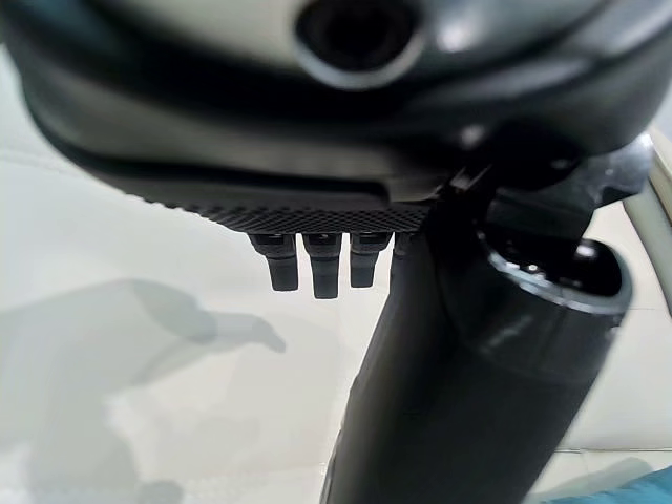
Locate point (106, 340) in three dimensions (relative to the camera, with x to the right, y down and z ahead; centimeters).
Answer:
(-14.8, 4.7, 19.2)

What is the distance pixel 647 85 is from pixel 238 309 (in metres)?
0.252

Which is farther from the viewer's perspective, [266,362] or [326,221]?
[266,362]

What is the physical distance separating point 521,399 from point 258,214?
2.82 inches

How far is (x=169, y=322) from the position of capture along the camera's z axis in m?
0.217

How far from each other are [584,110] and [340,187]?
0.043 metres

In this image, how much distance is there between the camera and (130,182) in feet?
0.206

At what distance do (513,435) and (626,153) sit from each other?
2.46 inches

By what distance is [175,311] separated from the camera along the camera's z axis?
22.1cm

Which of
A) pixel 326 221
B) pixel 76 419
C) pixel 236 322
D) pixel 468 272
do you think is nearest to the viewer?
pixel 468 272

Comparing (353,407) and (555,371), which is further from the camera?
(353,407)

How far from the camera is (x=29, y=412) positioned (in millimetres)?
167

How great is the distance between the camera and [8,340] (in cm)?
17.6

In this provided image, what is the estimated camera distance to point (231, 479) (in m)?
0.220

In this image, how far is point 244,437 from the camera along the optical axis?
0.232m

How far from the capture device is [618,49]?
0.146ft

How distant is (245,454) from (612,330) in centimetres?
24.5

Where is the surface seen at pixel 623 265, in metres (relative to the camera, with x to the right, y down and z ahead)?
(0.060, 0.000, 0.070)

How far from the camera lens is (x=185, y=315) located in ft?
0.736

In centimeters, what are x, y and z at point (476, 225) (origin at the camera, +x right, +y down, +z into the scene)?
(2.5, -0.8, 6.4)

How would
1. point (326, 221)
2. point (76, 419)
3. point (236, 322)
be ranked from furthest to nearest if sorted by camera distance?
point (236, 322) → point (76, 419) → point (326, 221)

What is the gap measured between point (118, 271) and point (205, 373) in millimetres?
89

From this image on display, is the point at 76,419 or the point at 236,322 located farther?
the point at 236,322
